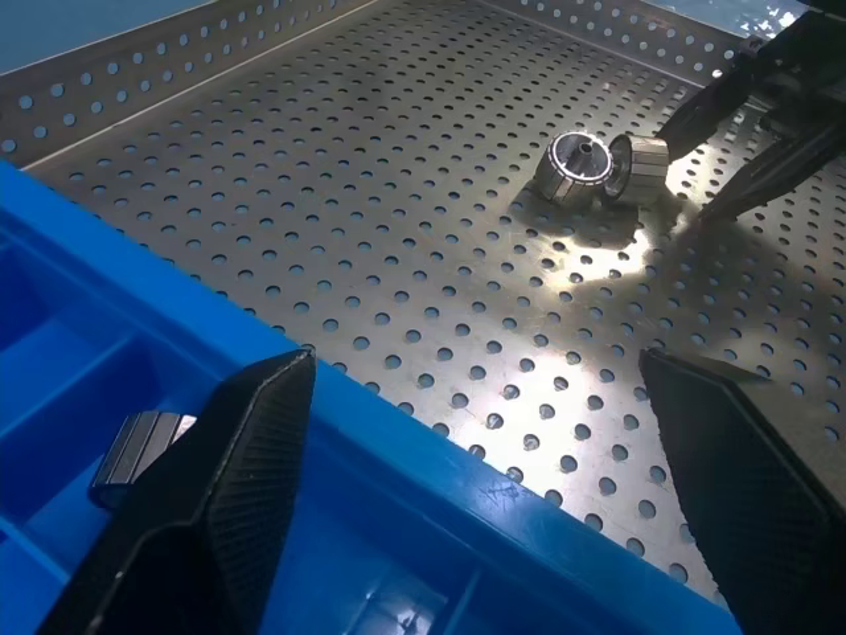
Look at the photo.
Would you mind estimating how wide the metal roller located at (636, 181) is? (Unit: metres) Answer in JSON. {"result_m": 0.027}
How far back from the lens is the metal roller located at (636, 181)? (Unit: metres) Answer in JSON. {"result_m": 0.269}
